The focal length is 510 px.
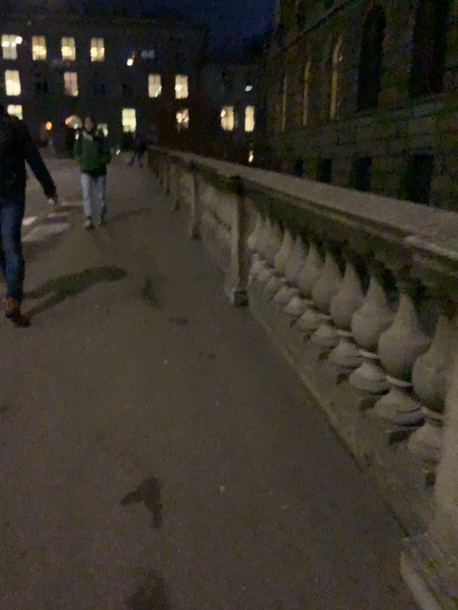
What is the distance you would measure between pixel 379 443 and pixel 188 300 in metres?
2.67

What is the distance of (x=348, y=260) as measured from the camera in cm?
239

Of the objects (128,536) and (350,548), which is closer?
(350,548)

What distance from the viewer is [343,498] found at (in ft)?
6.34

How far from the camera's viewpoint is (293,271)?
10.3ft

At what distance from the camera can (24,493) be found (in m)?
2.06

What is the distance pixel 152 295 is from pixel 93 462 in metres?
2.51

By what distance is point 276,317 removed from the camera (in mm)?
3404

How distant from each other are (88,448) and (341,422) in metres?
1.16

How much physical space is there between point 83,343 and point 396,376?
2340 mm

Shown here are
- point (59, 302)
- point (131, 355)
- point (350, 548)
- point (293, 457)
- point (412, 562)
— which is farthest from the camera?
point (59, 302)

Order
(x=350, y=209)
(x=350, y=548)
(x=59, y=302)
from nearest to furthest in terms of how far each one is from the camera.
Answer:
(x=350, y=548)
(x=350, y=209)
(x=59, y=302)

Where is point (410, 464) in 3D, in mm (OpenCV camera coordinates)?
(630, 576, 1768)

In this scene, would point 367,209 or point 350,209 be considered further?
point 350,209

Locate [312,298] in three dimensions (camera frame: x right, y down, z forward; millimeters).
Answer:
(467, -2, 2826)

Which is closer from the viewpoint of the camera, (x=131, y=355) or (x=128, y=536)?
(x=128, y=536)

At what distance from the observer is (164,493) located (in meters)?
2.02

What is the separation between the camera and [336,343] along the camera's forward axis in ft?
8.38

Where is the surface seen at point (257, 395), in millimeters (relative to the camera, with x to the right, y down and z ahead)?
(159, 524, 2750)

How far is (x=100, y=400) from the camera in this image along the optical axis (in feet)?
9.12

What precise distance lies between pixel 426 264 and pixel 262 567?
3.58 ft

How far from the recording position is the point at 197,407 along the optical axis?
2.67m

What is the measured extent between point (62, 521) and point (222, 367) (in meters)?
1.42
